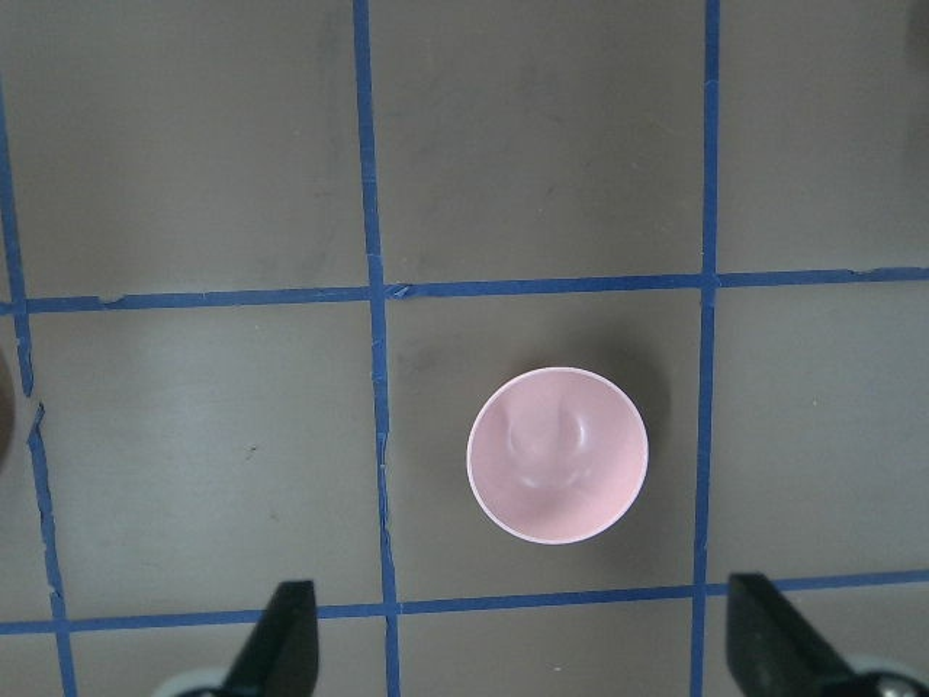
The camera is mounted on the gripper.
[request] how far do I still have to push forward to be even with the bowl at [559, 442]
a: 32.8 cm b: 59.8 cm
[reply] a: 32.8 cm
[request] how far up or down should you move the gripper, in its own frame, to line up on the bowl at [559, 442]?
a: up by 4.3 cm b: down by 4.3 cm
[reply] b: down by 4.3 cm
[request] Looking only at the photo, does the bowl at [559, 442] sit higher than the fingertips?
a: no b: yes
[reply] b: yes
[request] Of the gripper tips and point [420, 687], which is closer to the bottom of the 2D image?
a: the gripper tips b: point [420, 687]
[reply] b: point [420, 687]
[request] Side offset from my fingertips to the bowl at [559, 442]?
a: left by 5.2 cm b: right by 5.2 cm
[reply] b: right by 5.2 cm
